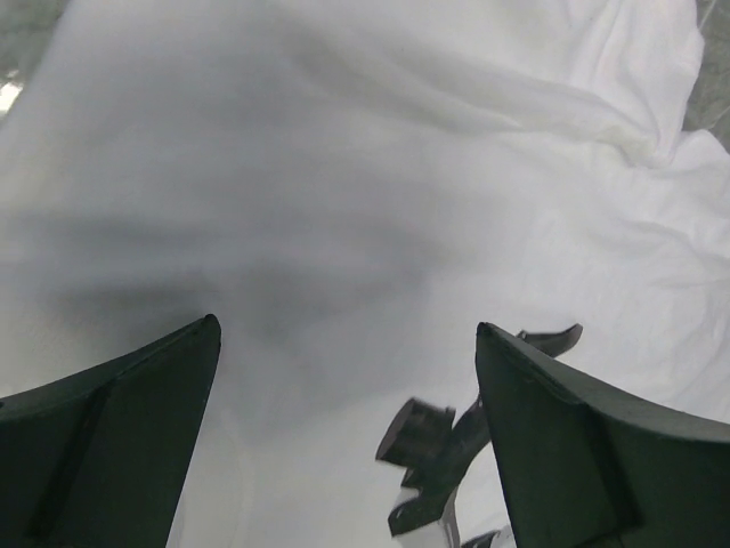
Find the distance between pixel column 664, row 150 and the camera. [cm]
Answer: Pixel column 664, row 150 lies at roughly 25.2 centimetres from the camera.
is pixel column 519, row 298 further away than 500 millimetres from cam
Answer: no
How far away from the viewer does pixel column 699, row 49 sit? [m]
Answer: Seen from the camera, pixel column 699, row 49 lies at a depth of 0.237 metres.
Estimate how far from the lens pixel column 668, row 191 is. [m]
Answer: The camera is separated from pixel column 668, row 191 by 0.267 metres.
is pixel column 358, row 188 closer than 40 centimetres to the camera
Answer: yes
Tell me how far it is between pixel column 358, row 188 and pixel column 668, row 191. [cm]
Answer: A straight line from pixel column 358, row 188 to pixel column 668, row 191 would be 21.2 centimetres long.
